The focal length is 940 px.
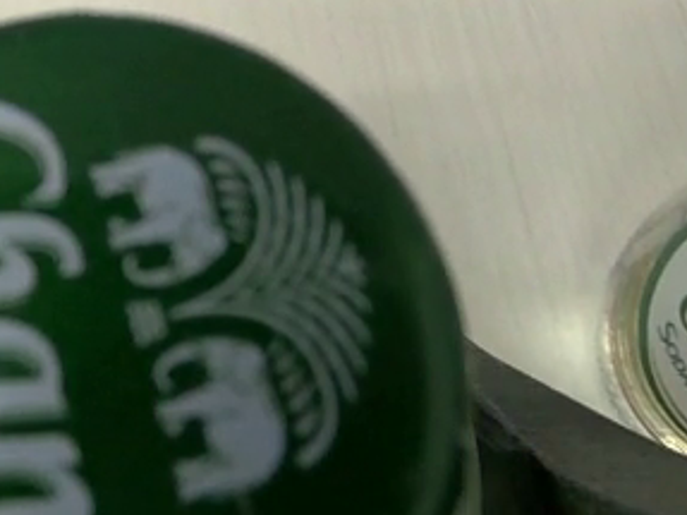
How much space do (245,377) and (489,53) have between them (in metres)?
0.180

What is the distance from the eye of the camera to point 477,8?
9.38 inches

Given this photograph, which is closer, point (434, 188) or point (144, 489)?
point (144, 489)

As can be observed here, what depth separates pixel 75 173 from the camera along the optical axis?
0.229 ft

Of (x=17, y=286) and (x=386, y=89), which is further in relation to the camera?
(x=386, y=89)

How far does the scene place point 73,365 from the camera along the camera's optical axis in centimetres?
6.6

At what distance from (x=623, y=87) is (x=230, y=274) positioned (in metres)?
0.186

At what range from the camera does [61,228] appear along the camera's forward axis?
2.68 inches

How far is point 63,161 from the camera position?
7.0 centimetres

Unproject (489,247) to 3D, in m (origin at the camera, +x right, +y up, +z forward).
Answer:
(0.032, 0.003, 0.218)

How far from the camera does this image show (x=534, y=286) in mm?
217

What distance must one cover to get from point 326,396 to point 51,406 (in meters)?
0.021

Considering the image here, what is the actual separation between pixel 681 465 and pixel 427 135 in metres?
0.148

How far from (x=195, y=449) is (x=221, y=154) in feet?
0.077

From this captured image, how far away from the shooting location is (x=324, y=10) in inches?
9.10

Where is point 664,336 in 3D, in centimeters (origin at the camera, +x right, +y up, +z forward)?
(5.5, -1.3, 17.5)

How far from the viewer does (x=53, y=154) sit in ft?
0.230

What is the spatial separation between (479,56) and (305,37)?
0.043 meters

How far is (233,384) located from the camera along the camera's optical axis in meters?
0.069

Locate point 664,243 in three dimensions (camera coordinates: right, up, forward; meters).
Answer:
(0.056, 0.003, 0.177)
